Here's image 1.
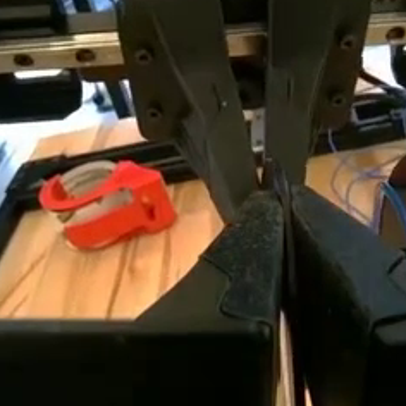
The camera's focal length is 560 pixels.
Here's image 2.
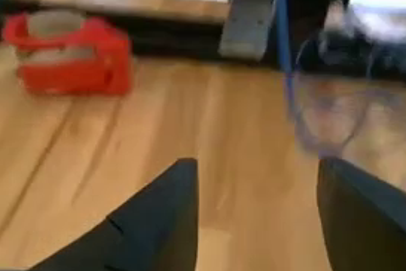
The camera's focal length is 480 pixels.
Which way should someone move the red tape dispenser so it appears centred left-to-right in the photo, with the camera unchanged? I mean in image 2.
right
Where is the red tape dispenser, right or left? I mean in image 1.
left
